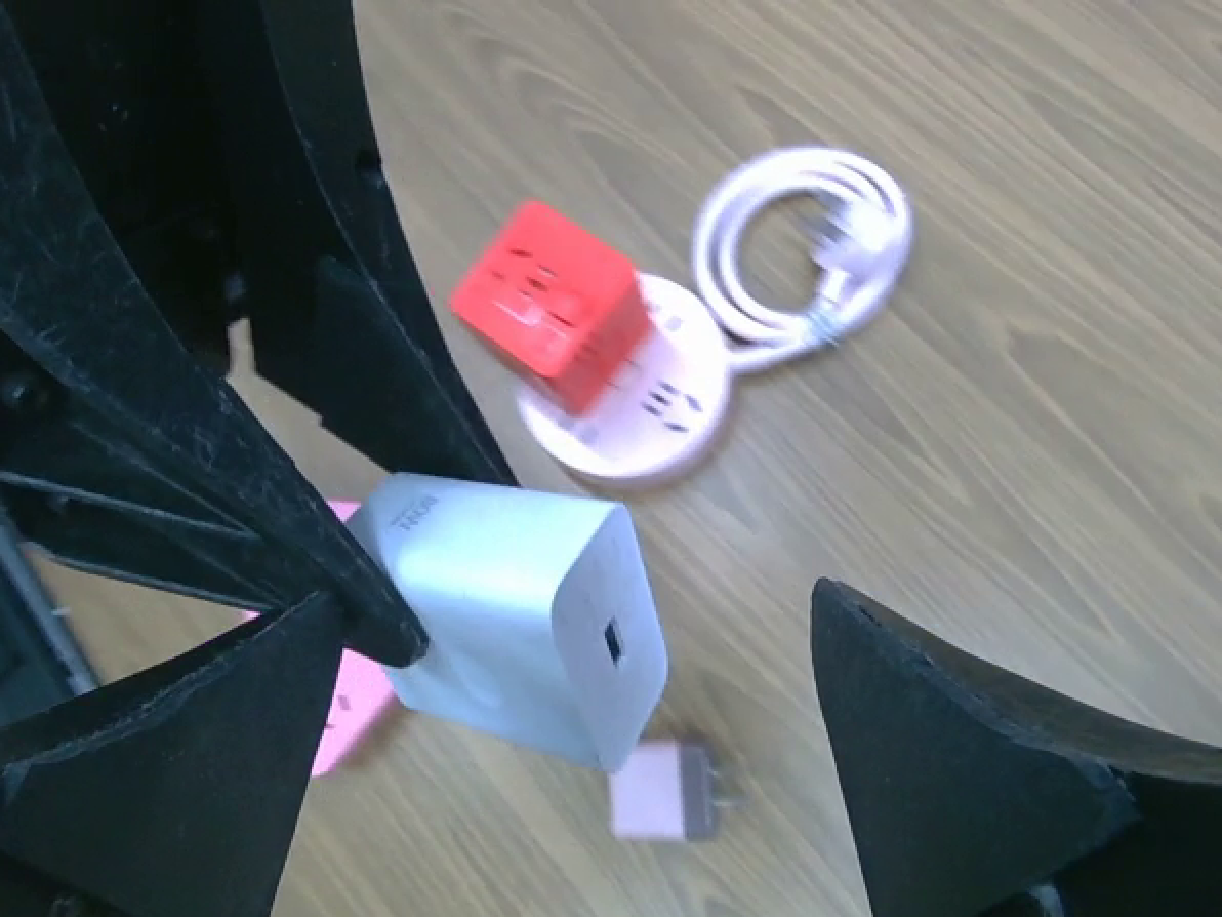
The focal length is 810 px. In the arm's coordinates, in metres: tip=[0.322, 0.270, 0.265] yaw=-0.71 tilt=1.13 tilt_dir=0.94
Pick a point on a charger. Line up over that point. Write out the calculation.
Charger: at (527, 626)
Spot straight below the gripper: (574, 602)
Error right in the picture ≈ -0.007 m
Error up in the picture ≈ -0.005 m
Picture right, in the arm's axes = (cos(yaw), sin(yaw)) = (cos(-0.71), sin(-0.71)) = (0.758, -0.652)
Picture up, in the arm's axes = (-sin(yaw), cos(yaw)) = (0.652, 0.758)
Move = error right × picture right + error up × picture up = -0.007 × (0.758, -0.652) + (-0.005) × (0.652, 0.758) = (-0.009, 0.001) m
New position = tip + move = (0.322, 0.270) + (-0.009, 0.001) = (0.313, 0.271) m
Length of the move = √((-0.009)² + 0.001²) = 0.009 m
Lined up already (within 0.02 m)? 0.009 < 0.02, so yes
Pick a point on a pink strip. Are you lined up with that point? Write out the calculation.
Pink strip: at (345, 723)
Spot straight below the gripper: (574, 602)
Error right in the picture ≈ -0.152 m
Error up in the picture ≈ -0.025 m
Picture right, in the arm's axes = (cos(yaw), sin(yaw)) = (cos(-0.71), sin(-0.71)) = (0.758, -0.652)
Picture up, in the arm's axes = (-sin(yaw), cos(yaw)) = (0.652, 0.758)
Move = error right × picture right + error up × picture up = -0.152 × (0.758, -0.652) + (-0.025) × (0.652, 0.758) = (-0.132, 0.080) m
New position = tip + move = (0.322, 0.270) + (-0.132, 0.080) = (0.190, 0.350) m
Length of the move = √((-0.132)² + 0.080²) = 0.154 m
Lined up (within 0.02 m)? 0.154 ≥ 0.02, so no
